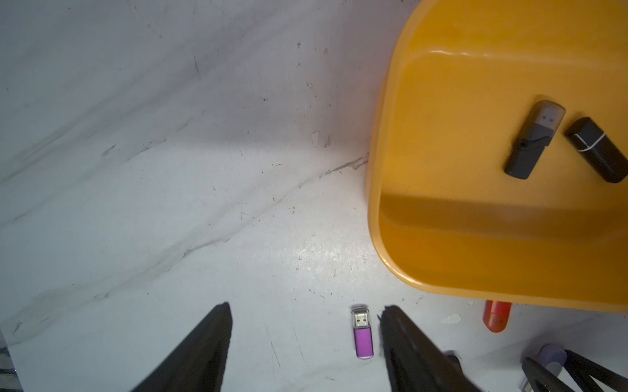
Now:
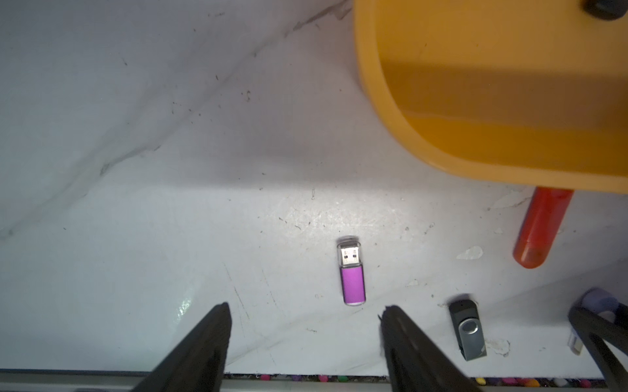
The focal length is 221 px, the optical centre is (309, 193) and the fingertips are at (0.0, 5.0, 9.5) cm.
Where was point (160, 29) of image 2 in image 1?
[240, 171]
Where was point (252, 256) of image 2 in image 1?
[286, 318]
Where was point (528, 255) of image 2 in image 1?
[493, 322]
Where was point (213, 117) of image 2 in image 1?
[268, 222]
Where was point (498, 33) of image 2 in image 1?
[454, 181]
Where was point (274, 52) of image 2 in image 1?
[312, 185]
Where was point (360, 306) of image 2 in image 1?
[369, 359]
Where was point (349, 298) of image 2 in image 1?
[361, 353]
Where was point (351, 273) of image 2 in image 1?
[362, 332]
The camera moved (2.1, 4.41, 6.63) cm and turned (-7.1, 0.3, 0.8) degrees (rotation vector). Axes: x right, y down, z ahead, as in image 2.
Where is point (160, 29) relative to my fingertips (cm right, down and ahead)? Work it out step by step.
Same point in image 1: (240, 171)
Lens distortion: small
Corrected for the turn = (240, 171) rotated by (7.1, -0.3, -0.8) degrees = (237, 144)
Parallax in y = 144 - 29 = 115 px
Pixels from centre = 144 - 193 = -49 px
Depth = (focal length * move down - pixels from centre * move ahead) / parallax = (221 * 4.41 - (-49) * 6.63) / 115 = (974.61 - (-324.87)) / 115 = 1299.48 / 115 = 11.3 cm
Right of the camera ~ -7.6 cm
Down from the camera ~ -7.9 cm
From the fingertips = (right, down, depth) - fingertips = (-7.6, -7.9, 11.3) - (0.0, 5.0, 9.5) = (-7.6, -12.9, 1.8) cm
Would the fingertips close on that exact spot? no
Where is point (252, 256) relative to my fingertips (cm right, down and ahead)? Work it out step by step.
Same point in image 1: (286, 318)
Lens distortion: small
Corrected for the turn = (286, 318) rotated by (7.1, -0.3, -0.8) degrees = (288, 284)
Parallax in x = 288 - 252 = 36 px
Pixels from centre = 288 - 309 = -21 px
Depth = (focal length * move right - pixels from centre * move ahead) / parallax = (221 * 2.1 - (-21) * 6.63) / 36 = (464.1 - (-139.23)) / 36 = 603.33 / 36 = 16.8 cm
Right of the camera ~ -4.3 cm
Down from the camera ~ 4.5 cm
From the fingertips = (right, down, depth) - fingertips = (-4.3, 4.5, 16.8) - (0.0, 5.0, 9.5) = (-4.3, -0.5, 7.3) cm
Would the fingertips close on that exact spot? no
